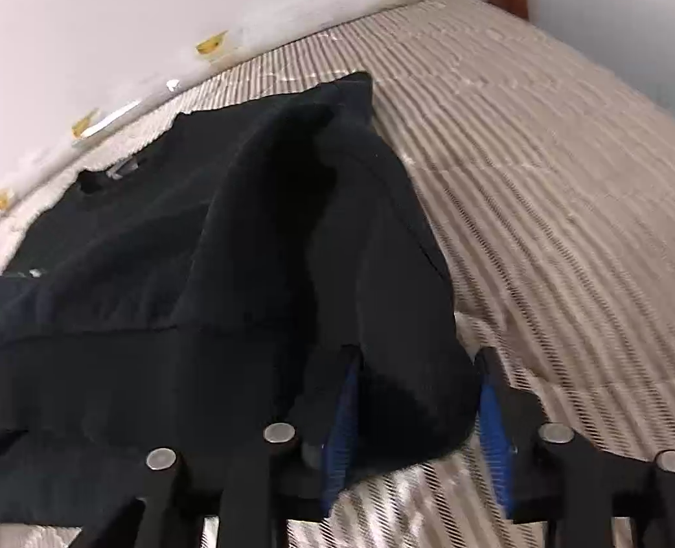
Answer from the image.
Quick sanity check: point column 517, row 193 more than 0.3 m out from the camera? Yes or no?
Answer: No.
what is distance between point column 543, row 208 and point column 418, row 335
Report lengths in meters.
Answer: 0.120 m.
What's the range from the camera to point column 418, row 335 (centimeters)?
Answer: 11.6 cm.
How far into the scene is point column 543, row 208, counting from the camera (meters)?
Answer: 0.187 m.
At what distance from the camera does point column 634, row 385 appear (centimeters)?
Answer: 11.8 cm.
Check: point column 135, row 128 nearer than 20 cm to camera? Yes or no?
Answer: No.
